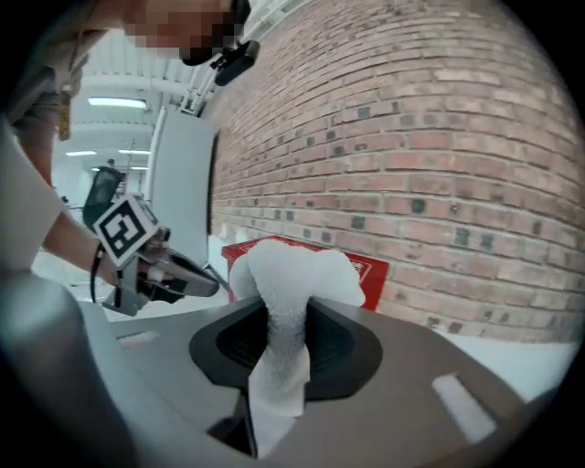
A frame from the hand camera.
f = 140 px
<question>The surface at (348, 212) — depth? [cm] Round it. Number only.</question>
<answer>41</answer>
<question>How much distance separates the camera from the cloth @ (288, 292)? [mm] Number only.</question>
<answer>83</answer>
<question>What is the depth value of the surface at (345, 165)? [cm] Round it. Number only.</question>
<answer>40</answer>
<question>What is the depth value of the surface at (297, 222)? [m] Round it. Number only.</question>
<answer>0.55</answer>
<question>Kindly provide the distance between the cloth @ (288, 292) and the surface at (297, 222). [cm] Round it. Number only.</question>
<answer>47</answer>
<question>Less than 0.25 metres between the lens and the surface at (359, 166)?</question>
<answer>No.</answer>
